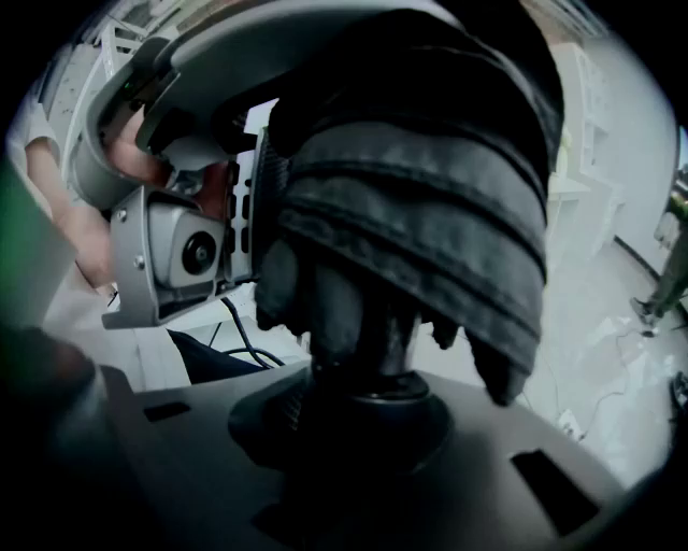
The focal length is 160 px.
[INFO] distance from camera to pixel (438, 366): 79.8 centimeters.
[INFO] Distance (pixel (455, 348), pixel (438, 366)): 15.4 centimeters.
[INFO] pixel (455, 348) distance to camera: 82.1 centimeters.
